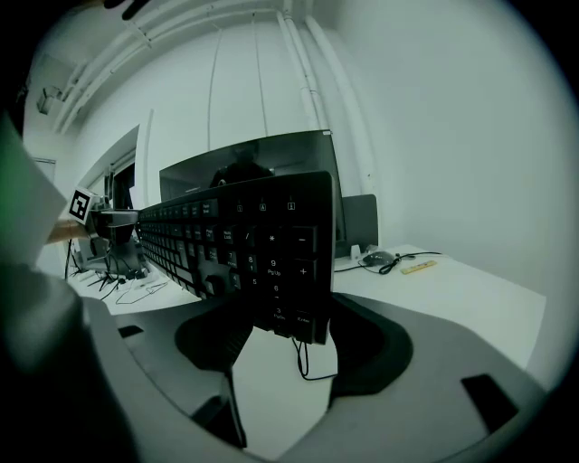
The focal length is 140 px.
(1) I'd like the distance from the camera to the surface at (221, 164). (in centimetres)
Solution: around 38.0 cm
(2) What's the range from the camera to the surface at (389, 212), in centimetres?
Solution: around 56.7 cm
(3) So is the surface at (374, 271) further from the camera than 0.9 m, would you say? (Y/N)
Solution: N
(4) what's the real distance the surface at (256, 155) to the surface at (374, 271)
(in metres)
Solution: around 0.525 m
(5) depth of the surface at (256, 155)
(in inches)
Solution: around 14.8 in
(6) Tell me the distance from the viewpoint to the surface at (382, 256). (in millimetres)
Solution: around 429 mm
